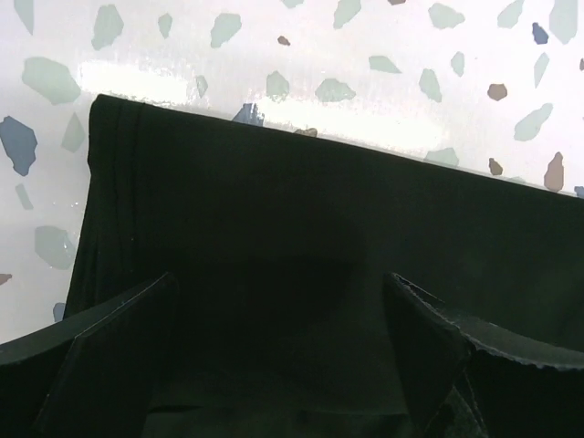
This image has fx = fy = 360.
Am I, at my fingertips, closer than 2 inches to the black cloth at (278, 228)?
Yes.
